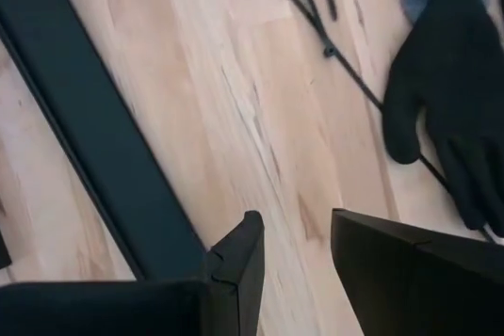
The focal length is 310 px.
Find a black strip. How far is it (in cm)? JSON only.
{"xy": [37, 24], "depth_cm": 21.1}
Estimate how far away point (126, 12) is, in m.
0.221
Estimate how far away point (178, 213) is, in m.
0.225
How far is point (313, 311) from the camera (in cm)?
24.1
